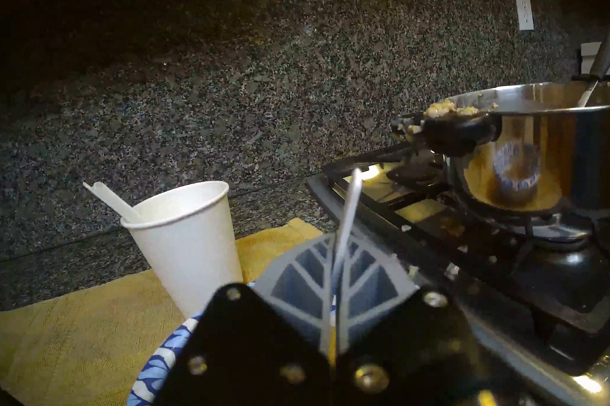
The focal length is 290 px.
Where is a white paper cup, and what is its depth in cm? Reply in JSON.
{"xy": [185, 236], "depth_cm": 19.4}
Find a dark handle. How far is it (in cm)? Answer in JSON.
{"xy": [608, 47], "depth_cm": 25.8}
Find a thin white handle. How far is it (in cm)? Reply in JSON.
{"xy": [99, 189], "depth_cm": 19.7}
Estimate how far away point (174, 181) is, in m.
0.52
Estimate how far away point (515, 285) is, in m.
0.17
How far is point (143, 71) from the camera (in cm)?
46.5
